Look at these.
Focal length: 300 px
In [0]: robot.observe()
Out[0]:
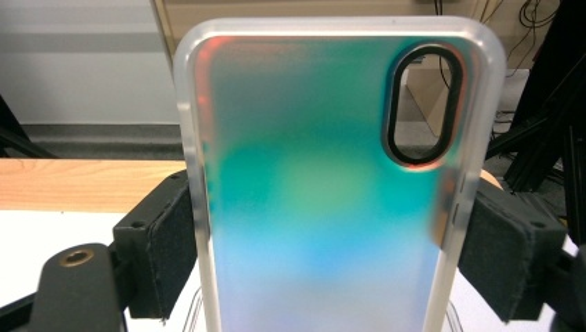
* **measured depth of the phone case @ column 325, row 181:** 7.6 centimetres
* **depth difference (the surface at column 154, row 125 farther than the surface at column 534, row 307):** 136.9 centimetres
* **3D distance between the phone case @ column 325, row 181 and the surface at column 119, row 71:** 145.8 centimetres
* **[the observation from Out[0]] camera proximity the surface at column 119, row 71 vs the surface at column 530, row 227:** the surface at column 530, row 227
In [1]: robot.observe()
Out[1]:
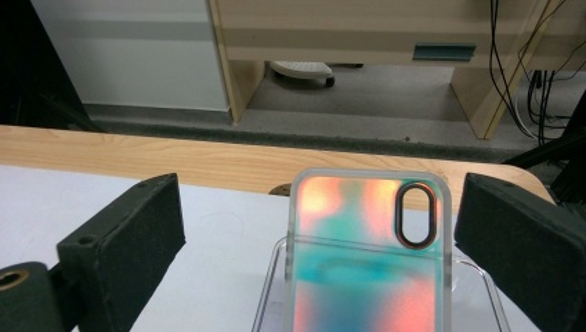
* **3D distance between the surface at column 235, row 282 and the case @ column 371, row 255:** 11.3 centimetres
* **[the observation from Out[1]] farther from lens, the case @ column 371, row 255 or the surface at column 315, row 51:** the surface at column 315, row 51
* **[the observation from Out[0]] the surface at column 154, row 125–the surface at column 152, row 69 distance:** 28.5 centimetres
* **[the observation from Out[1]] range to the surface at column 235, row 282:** 21.4 centimetres
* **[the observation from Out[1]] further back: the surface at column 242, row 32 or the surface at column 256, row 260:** the surface at column 242, row 32
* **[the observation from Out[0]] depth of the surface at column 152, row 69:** 125.5 centimetres
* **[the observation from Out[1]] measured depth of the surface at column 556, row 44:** 104.1 centimetres
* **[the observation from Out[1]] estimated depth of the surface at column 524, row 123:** 137.1 centimetres
